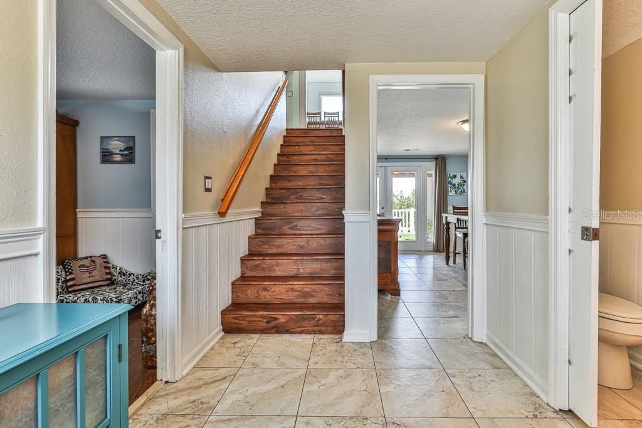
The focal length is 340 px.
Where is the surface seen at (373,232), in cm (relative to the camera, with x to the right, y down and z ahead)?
(39, 14, 250)

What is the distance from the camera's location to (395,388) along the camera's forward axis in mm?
1868

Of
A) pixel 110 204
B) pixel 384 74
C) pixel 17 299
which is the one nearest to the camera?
pixel 17 299

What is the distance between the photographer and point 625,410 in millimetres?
1645

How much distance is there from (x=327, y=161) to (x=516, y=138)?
2.70 m

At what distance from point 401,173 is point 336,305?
17.9 ft

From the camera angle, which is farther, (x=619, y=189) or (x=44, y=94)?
(x=619, y=189)

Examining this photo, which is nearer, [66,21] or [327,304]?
[66,21]

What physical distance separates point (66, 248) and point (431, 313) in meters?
3.67

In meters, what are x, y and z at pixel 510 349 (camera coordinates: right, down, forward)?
(1.19, 0.85, 2.12)

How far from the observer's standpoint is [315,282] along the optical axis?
286 cm

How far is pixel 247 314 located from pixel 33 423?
200cm

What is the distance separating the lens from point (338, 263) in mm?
3045

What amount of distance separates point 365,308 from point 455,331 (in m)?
0.81

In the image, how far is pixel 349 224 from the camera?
2.51m

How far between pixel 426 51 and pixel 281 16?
3.36ft

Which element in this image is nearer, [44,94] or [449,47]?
[44,94]

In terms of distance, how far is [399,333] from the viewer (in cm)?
269

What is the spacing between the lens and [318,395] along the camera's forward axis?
1.80 m

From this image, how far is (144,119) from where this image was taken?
3.62 m

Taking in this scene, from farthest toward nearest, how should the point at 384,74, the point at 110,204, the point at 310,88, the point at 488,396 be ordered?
the point at 310,88 → the point at 110,204 → the point at 384,74 → the point at 488,396

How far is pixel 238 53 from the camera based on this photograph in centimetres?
233

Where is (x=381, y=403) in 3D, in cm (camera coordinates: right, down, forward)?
(31, 97, 172)
